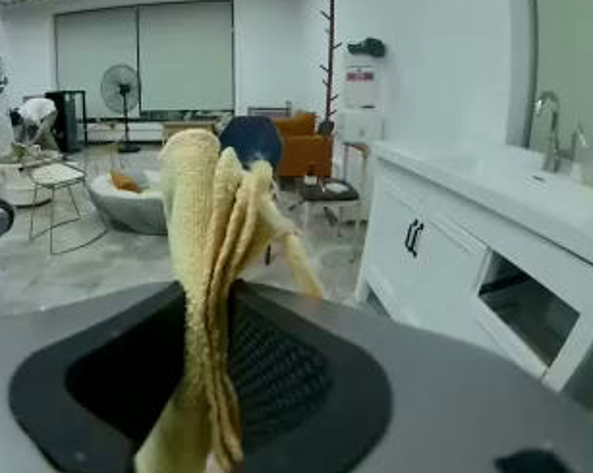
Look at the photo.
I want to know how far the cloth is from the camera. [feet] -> Around 0.3 feet.
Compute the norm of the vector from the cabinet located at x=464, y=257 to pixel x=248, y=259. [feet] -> Around 3.0 feet.
